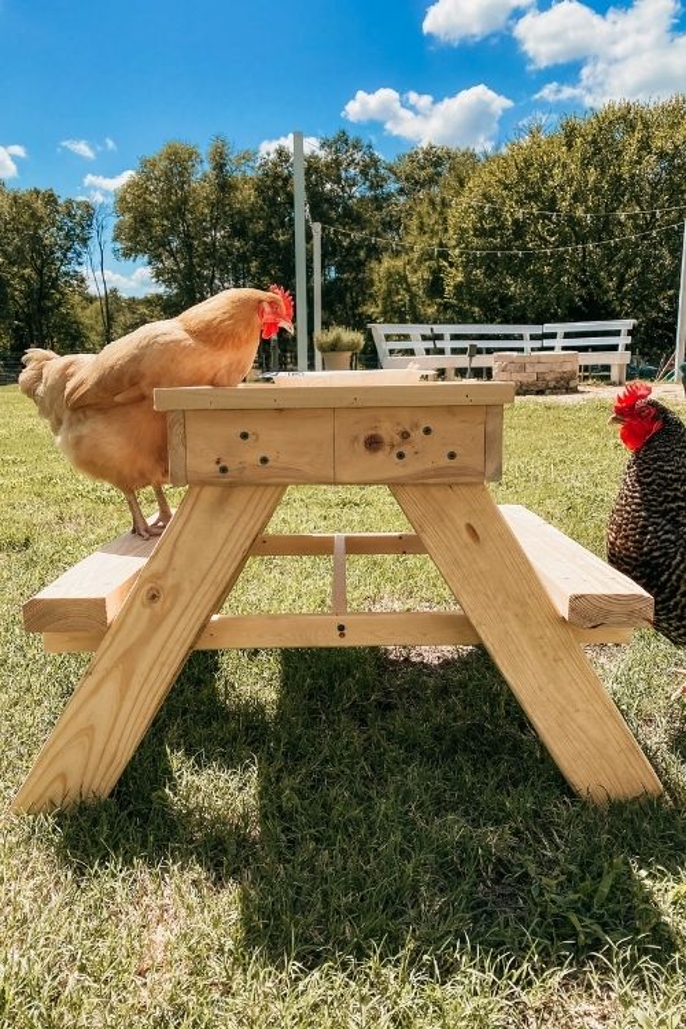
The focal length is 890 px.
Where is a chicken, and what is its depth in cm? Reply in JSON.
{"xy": [129, 382], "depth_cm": 111.8}
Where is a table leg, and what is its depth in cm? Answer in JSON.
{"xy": [147, 642], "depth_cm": 97.4}
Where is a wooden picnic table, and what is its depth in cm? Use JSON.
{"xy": [232, 520], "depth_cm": 95.8}
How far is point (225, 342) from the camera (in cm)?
111.4
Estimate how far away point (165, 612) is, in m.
0.968
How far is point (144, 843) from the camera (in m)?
0.965
